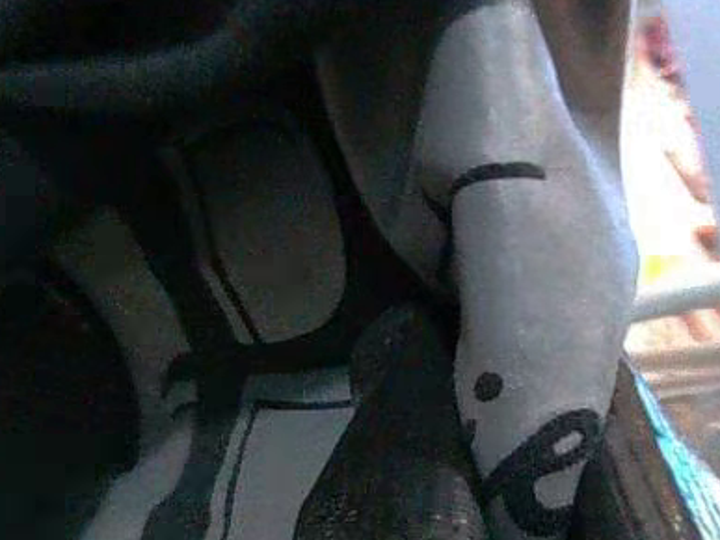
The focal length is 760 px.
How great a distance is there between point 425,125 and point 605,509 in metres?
0.04

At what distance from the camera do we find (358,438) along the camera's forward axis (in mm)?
67

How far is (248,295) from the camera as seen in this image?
0.421 ft

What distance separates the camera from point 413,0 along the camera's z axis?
0.07 metres

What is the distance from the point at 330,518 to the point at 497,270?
0.03 meters

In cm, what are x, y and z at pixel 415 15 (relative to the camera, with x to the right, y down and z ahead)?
(0.6, -2.5, 7.6)

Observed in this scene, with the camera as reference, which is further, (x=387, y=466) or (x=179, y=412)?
(x=179, y=412)

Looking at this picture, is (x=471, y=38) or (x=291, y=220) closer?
(x=471, y=38)

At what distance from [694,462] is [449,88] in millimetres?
40

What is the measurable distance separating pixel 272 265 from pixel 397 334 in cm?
4.8

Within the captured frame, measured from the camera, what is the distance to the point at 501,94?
0.07 meters

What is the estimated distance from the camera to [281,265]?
12.2 cm

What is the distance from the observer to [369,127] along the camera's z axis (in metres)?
0.09

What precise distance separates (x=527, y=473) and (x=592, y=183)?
0.03m

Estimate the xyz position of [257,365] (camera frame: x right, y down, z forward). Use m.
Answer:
(-0.017, 0.016, 0.130)

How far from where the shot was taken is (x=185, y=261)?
0.13 meters

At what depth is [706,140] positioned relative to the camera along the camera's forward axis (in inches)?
10.17

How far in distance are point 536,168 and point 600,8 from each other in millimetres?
27

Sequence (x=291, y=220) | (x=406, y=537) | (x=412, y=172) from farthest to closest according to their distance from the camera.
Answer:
(x=291, y=220) > (x=412, y=172) > (x=406, y=537)

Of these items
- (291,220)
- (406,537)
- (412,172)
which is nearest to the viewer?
(406,537)

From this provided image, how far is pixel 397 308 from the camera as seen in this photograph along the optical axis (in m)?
0.10

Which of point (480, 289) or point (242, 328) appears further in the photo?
point (242, 328)

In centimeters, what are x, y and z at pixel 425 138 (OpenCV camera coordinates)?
(0.6, -1.3, 7.3)
